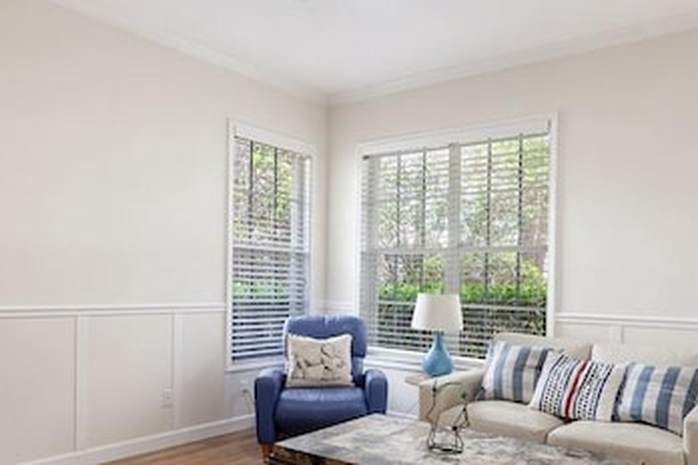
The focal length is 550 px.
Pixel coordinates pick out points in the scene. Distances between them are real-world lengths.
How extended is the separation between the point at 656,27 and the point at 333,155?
2.94m

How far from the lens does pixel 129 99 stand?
13.6ft

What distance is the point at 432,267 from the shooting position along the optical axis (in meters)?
4.52

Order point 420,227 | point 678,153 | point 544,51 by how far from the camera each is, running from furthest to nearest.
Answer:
point 420,227, point 544,51, point 678,153

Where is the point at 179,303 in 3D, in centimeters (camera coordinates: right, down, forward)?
(-117, 54, 431)

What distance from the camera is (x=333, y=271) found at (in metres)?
5.24

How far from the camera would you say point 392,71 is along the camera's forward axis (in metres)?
4.59

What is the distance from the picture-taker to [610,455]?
226 centimetres

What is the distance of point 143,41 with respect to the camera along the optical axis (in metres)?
4.24

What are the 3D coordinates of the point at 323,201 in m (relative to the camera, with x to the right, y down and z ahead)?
(-0.18, -0.27, 5.32)

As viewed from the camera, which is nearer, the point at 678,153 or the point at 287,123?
the point at 678,153

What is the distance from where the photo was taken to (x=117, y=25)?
4.11 metres

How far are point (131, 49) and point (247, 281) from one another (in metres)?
1.81

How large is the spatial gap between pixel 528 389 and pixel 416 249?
1.77m

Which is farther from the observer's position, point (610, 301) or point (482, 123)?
point (482, 123)

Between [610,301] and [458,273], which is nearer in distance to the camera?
[610,301]

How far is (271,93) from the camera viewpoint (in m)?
4.96

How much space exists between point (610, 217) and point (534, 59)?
1303 mm

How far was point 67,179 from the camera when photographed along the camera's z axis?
386 cm

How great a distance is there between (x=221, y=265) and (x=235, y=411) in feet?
3.83

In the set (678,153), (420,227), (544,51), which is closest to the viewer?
(678,153)

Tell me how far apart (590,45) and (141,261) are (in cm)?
340

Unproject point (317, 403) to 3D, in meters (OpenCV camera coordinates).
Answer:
(-0.18, 1.12, 3.61)
